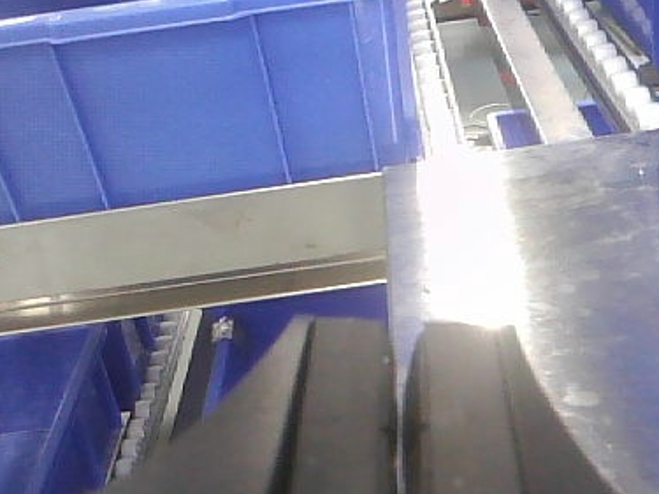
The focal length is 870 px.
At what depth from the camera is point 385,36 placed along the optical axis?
0.585m

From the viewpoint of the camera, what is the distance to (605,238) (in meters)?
0.463

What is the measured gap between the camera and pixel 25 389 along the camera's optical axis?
122.8 centimetres

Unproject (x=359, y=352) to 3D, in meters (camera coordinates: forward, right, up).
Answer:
(0.110, 0.004, -0.013)

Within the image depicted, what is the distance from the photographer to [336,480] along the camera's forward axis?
88 millimetres

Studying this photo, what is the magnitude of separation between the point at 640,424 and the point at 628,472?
0.025 meters

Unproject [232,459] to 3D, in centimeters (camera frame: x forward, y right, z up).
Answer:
(8.5, -0.9, -2.0)

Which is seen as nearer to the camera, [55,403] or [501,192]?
[501,192]

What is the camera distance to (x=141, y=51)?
579 mm

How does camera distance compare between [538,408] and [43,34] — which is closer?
[538,408]

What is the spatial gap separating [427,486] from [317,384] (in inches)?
0.89

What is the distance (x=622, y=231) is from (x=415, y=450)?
40.8cm

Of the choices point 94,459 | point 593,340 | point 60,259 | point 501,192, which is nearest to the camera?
point 593,340

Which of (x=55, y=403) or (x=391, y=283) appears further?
(x=55, y=403)

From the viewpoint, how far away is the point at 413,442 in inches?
3.70

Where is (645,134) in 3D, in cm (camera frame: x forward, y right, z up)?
(58.5, 21.9, 7.8)

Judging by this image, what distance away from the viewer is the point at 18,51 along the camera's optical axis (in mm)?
578

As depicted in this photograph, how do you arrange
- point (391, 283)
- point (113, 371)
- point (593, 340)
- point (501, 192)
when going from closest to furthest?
point (593, 340) < point (391, 283) < point (501, 192) < point (113, 371)

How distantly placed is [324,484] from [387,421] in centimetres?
1.4

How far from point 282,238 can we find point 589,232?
0.251 meters

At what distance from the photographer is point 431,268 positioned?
0.468m

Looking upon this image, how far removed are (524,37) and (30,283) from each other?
48.4 cm

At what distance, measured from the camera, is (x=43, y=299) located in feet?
2.289
